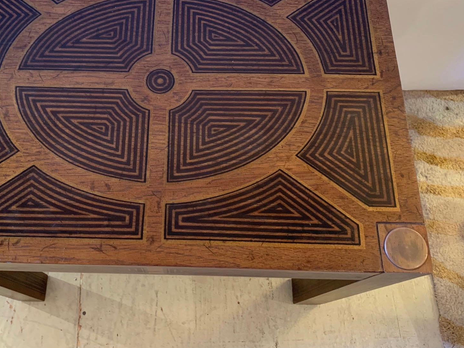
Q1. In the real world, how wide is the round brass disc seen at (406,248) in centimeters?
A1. 5.0 cm

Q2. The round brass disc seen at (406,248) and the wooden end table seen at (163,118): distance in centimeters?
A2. 30.6 cm

